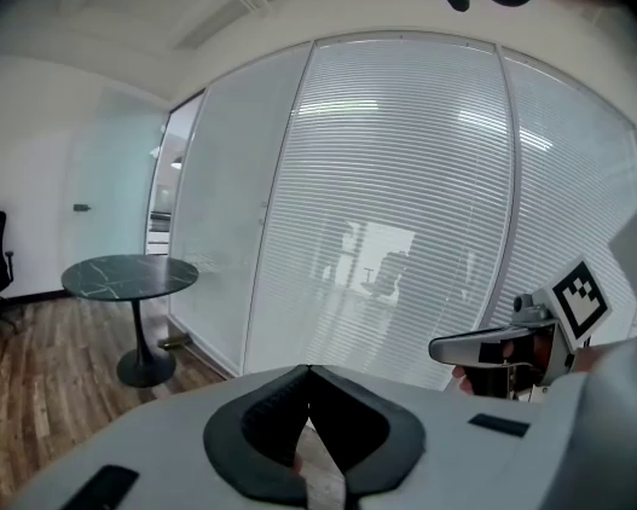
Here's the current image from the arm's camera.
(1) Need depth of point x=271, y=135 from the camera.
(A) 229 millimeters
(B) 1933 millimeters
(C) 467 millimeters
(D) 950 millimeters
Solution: D
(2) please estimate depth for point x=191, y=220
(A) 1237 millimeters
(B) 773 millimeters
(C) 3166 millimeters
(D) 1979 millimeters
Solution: A
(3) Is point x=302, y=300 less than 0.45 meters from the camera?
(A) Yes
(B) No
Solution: B
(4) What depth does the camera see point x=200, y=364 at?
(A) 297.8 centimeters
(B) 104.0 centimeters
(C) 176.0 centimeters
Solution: B
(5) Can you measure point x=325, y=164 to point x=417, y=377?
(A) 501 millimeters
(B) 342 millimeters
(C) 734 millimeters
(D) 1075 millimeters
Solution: D
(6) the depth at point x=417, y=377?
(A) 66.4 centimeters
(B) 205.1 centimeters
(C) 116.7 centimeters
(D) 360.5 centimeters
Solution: A
